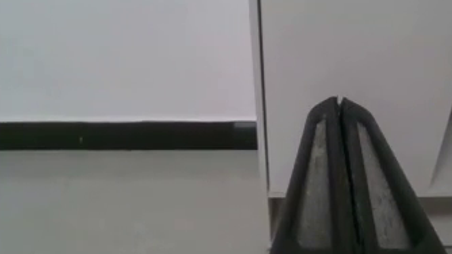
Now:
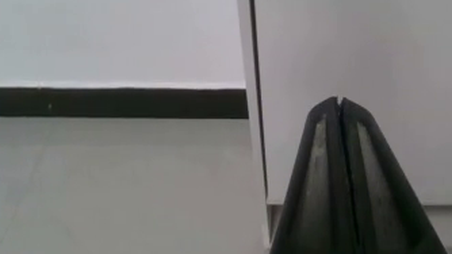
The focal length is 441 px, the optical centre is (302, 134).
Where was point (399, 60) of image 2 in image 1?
[366, 61]
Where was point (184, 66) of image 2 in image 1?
[198, 101]
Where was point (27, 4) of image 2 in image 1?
[75, 50]
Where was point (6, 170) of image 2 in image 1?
[41, 193]
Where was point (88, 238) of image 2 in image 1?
[114, 244]
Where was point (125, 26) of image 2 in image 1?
[152, 67]
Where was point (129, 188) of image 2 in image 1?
[149, 204]
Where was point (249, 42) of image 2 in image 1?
[260, 49]
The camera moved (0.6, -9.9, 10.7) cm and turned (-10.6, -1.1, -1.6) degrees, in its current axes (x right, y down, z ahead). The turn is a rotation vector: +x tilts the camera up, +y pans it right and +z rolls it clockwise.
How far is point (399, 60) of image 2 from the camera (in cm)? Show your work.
Match in image 1: (366, 61)
Lens distortion: small
Without the rotation = (366, 61) rotated by (10.6, 1.1, 1.6) degrees = (381, -25)
Shift in y = -25 - 60 = -85 px
Pixels from centre = -25 - 134 = -159 px
Depth = (focal length * move down - pixels from centre * move ahead) / shift = (441 * (-9.9) - (-159) * 10.7) / (-85) = (-4365.9 - (-1701.3)) / (-85) = -2664.6 / (-85) = 31.3 cm
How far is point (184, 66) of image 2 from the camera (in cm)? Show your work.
Match in image 1: (198, 101)
Lens distortion: small
Without the rotation = (198, 101) rotated by (10.6, 1.1, 1.6) degrees = (206, 14)
Shift in y = 14 - 66 = -52 px
Pixels from centre = 14 - 134 = -120 px
Depth = (focal length * move down - pixels from centre * move ahead) / shift = (441 * (-9.9) - (-120) * 10.7) / (-52) = (-4365.9 - (-1284)) / (-52) = -3081.9 / (-52) = 59.3 cm
